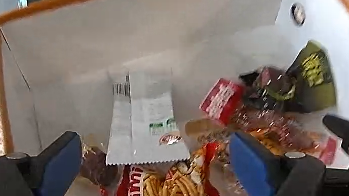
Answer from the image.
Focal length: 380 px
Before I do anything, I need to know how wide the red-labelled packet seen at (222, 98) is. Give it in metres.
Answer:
0.030
